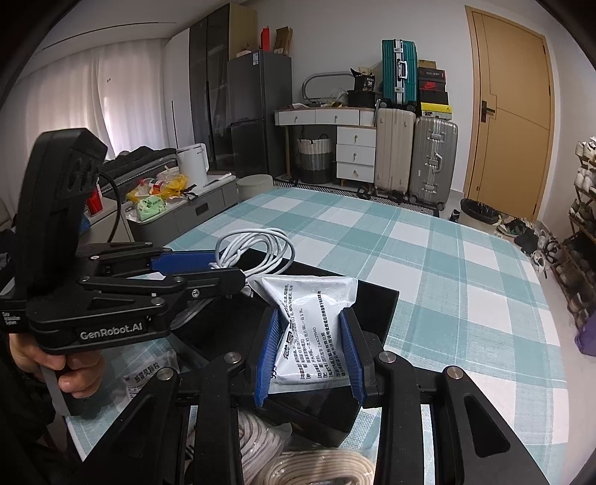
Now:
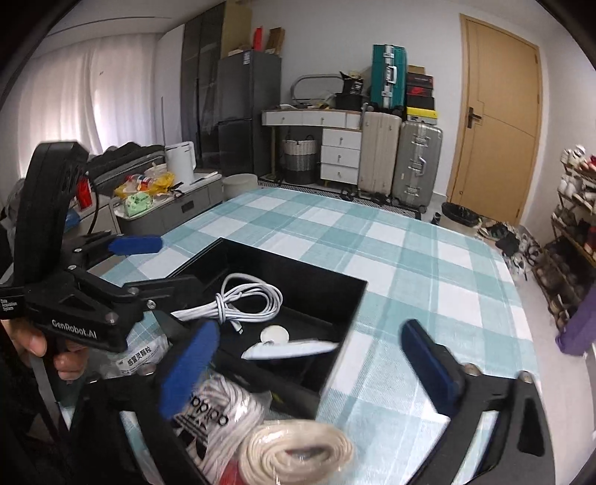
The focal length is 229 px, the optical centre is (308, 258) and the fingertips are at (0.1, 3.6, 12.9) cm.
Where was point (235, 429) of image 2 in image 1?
[250, 464]
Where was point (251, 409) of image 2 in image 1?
[268, 442]
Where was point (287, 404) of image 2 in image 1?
[309, 434]
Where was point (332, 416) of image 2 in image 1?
[357, 440]
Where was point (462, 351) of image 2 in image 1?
[493, 361]
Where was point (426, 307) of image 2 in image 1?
[455, 313]
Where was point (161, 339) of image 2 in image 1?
[170, 354]
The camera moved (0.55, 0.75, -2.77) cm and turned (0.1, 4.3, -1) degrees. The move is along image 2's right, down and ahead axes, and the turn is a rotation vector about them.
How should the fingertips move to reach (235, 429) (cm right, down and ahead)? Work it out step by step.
Same point in image 1: (250, 464)
Lens distortion: too large to triangulate
Depth by eye ≈ 12.2 cm
Right of the camera ≈ -5.2 cm
Down from the camera ≈ 12.1 cm
From the fingertips = (right, down, depth) - fingertips = (-5.2, 12.1, 12.2) - (0.1, 3.6, 12.9) = (-5.3, 8.5, -0.7) cm
If I closed now, would that point be between the fingertips? no
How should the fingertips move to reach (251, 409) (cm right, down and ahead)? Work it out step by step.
Same point in image 1: (268, 442)
Lens distortion: too large to triangulate
Depth by eye ≈ 13.6 cm
Right of the camera ≈ -4.2 cm
Down from the camera ≈ 11.0 cm
From the fingertips = (right, down, depth) - fingertips = (-4.2, 11.0, 13.6) - (0.1, 3.6, 12.9) = (-4.3, 7.4, 0.7) cm
If I closed now, would that point be between the fingertips? no
